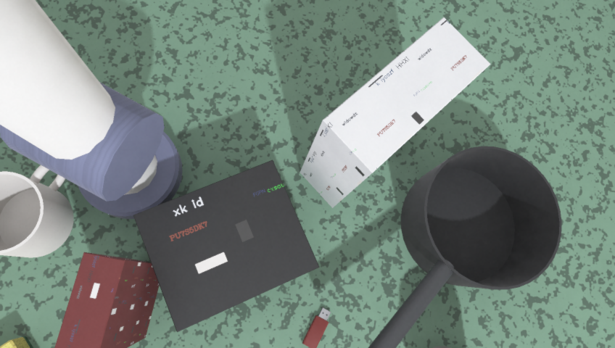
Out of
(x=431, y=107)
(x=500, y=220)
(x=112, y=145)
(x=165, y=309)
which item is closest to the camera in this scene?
(x=112, y=145)

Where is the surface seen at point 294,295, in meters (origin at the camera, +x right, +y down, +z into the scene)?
(-0.016, 0.155, 0.577)

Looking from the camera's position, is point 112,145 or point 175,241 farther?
point 175,241

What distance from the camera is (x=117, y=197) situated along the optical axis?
17.03 inches

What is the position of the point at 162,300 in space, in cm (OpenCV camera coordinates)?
(-17.9, 15.6, 55.8)

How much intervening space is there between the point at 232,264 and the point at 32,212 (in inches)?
10.84

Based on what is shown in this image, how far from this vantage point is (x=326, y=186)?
55.5cm

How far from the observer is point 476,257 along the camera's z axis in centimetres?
61.2

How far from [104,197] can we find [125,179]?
0.031 meters

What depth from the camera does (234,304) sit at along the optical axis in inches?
18.71

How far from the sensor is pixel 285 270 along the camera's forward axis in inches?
19.26

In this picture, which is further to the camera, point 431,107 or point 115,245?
point 115,245

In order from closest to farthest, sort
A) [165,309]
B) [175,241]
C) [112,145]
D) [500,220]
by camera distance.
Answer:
[112,145], [175,241], [165,309], [500,220]

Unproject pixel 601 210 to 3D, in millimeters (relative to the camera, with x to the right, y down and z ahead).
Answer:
(425, 53, 653)

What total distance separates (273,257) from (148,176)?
180 mm

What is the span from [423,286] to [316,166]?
0.591ft

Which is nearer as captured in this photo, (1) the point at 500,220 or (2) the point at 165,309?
(2) the point at 165,309

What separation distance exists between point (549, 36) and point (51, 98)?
0.707 m

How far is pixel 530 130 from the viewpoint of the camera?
2.193 feet

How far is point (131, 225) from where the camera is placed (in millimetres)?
573

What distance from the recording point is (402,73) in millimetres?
427

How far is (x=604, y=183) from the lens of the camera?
0.663m

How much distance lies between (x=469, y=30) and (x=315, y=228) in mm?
390
